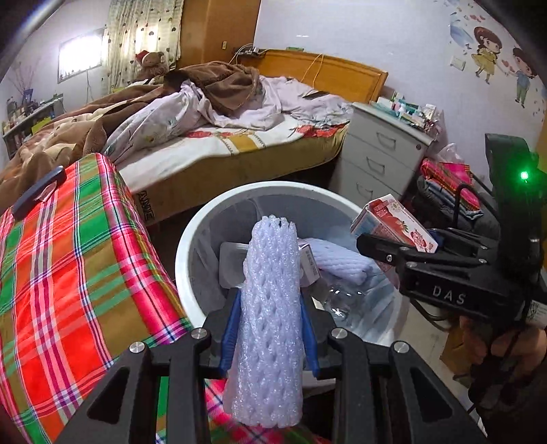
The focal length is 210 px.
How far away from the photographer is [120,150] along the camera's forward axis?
442 millimetres

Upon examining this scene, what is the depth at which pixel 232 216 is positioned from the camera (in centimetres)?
25.3

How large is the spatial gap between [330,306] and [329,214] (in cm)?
12.4

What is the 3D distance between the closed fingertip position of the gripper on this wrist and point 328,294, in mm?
122

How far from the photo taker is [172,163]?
1.681 ft

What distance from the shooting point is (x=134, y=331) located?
0.416ft

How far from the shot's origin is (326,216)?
0.924ft

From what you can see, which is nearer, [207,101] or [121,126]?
[121,126]

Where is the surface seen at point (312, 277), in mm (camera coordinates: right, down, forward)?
(44, 41, 219)

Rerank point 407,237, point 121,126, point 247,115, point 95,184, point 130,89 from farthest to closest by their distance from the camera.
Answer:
point 130,89 > point 247,115 > point 121,126 > point 95,184 > point 407,237

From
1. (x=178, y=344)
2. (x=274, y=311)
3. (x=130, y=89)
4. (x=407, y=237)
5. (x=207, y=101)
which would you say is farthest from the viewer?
(x=130, y=89)

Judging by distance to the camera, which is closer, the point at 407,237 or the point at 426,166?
the point at 407,237

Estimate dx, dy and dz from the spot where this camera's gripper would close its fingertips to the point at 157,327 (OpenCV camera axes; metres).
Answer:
(-0.087, 0.034, 0.004)

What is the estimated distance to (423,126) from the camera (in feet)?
2.258

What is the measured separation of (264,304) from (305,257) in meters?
0.135

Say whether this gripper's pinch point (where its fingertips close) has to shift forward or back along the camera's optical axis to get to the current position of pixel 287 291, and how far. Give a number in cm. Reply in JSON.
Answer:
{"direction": "back", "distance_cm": 3.3}

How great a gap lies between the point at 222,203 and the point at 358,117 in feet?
2.863

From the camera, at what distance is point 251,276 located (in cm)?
10.1

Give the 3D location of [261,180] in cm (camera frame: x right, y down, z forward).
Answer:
(-3.7, -21.3, 74.6)

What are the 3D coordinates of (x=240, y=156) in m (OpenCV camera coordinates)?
(-0.096, -0.262, 0.627)

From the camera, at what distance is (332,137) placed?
866 millimetres

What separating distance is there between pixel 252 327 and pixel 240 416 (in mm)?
41

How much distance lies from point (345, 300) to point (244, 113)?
85.4 cm

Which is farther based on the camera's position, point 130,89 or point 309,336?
point 130,89

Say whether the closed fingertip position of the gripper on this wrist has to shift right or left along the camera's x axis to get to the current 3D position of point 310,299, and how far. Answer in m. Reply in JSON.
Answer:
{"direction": "right", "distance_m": 0.020}

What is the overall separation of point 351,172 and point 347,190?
106mm

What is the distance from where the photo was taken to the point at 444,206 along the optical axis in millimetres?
524
